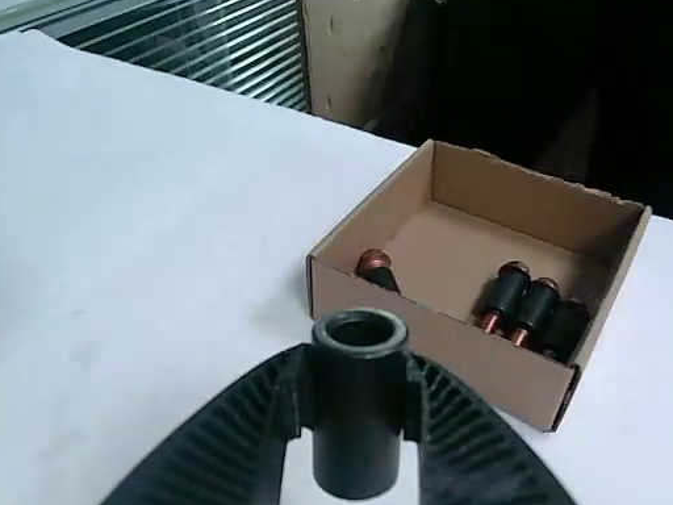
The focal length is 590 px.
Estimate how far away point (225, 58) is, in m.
0.955
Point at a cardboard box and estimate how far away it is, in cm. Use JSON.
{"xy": [459, 212], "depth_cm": 43.6}
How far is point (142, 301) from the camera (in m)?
0.358
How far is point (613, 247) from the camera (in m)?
0.387
